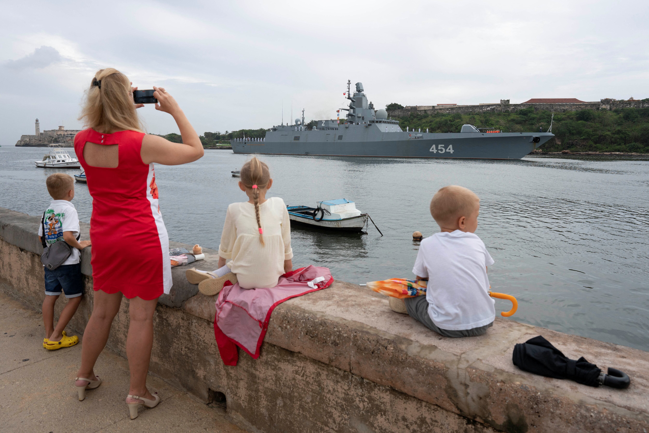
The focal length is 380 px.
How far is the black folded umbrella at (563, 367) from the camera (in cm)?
120.2
